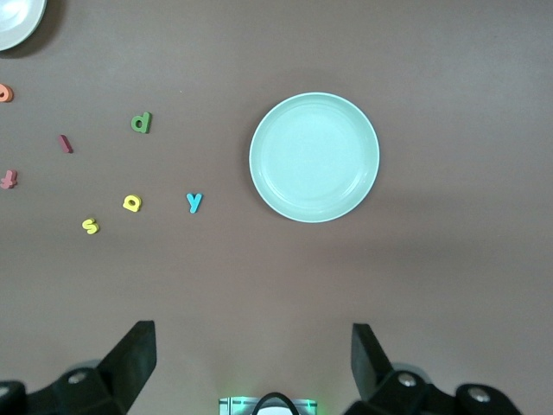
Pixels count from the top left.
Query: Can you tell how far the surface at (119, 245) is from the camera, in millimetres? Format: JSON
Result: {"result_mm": 574}
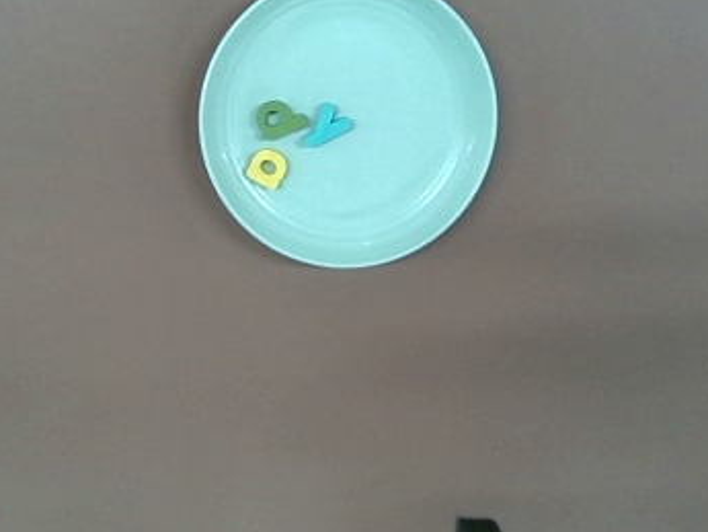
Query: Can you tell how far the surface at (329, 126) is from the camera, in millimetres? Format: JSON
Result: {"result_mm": 546}
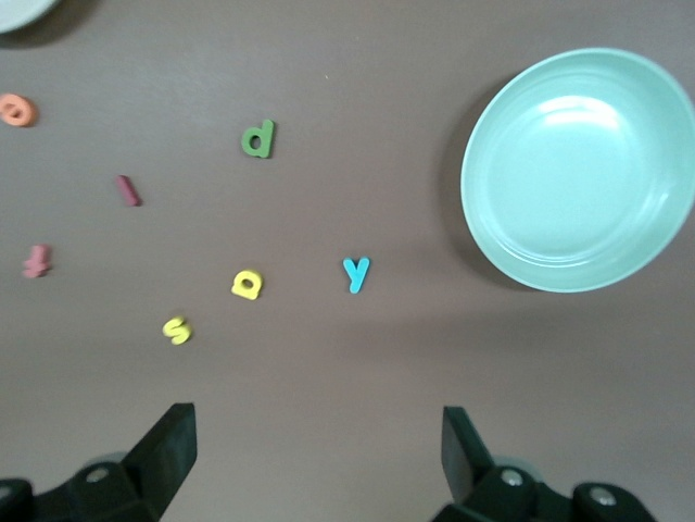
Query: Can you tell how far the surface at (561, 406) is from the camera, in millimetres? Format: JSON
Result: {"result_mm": 428}
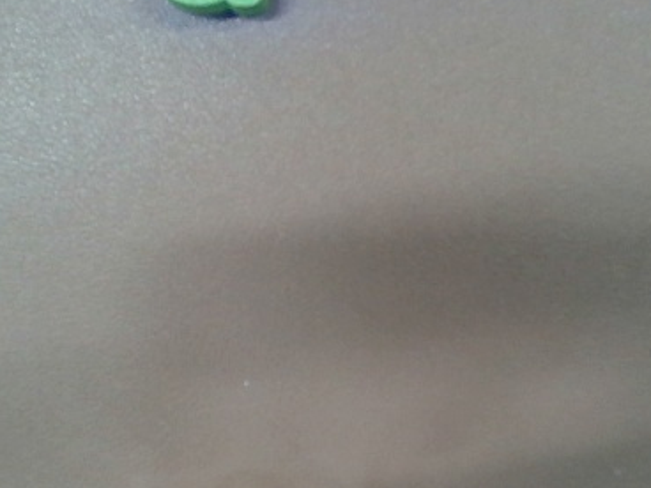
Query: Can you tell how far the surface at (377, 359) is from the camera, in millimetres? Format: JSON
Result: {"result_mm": 145}
